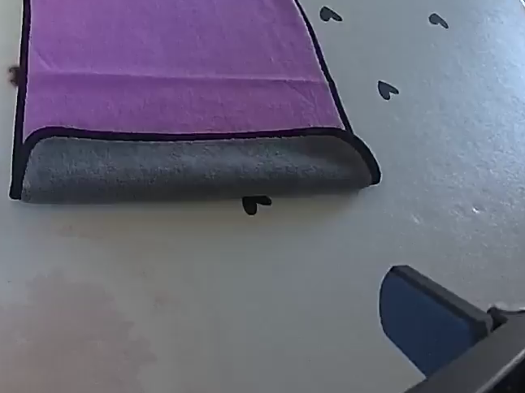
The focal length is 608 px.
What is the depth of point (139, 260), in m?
0.419
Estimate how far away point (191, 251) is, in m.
0.430
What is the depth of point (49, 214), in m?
0.429
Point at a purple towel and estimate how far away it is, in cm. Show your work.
Position in the image: (174, 49)
Edges: (17, 67), (333, 81)
Size in pixels = √((333 − 17)² + (81 − 67)²) = 316 px
Actual size ≈ 29.2 cm
Depth = focal length × actual size / size in pixels = 608 × 29.2 / 316 = 56.2 cm
